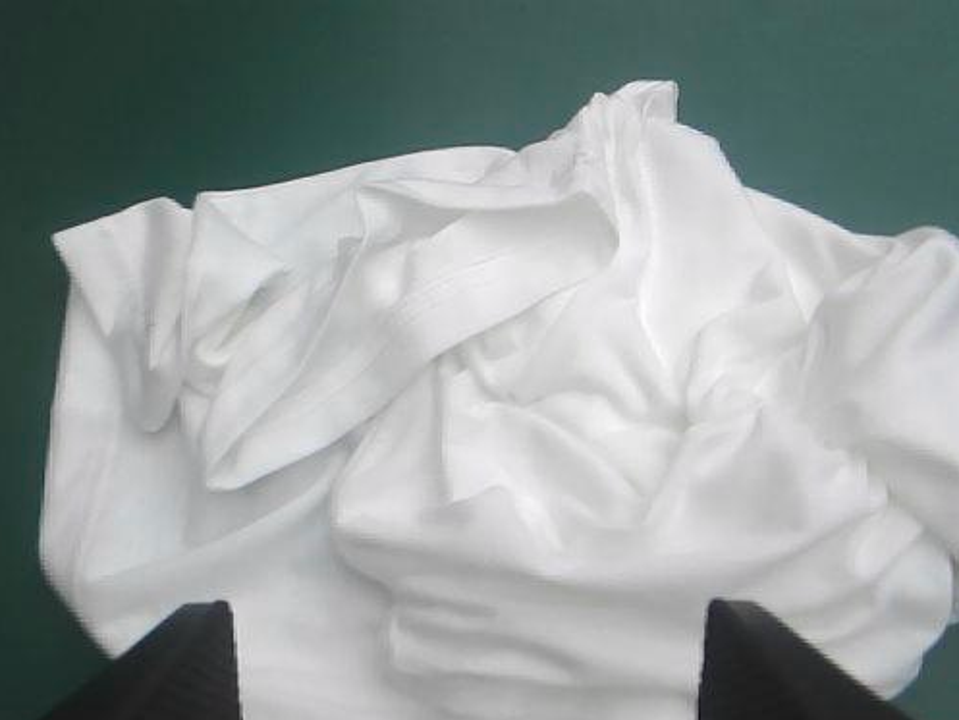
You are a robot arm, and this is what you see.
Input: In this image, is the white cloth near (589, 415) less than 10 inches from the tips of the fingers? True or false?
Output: true
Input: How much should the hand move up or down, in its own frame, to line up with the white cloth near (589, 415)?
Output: down: 1.2 inches
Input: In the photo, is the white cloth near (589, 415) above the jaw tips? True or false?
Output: true
